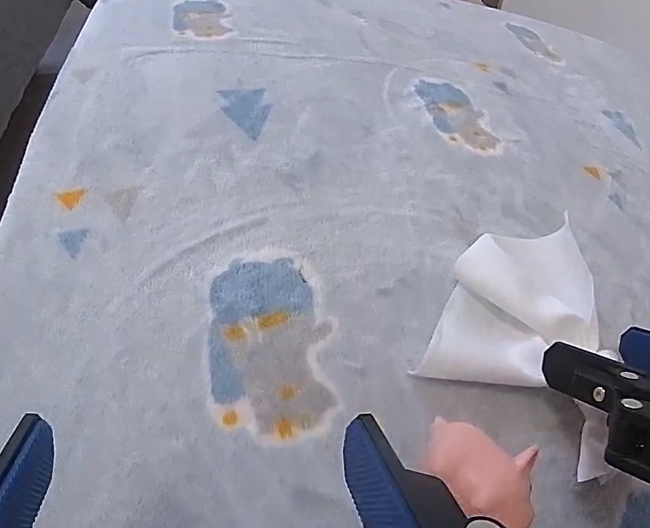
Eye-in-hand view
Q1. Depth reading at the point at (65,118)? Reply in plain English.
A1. 10.8in, roughly.

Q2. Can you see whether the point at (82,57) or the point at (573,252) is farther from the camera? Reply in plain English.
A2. I'd go with the point at (82,57).

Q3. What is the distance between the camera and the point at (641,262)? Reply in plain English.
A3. Looks like 11.5in.

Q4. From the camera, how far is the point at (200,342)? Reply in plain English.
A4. I'd say 7.8in.

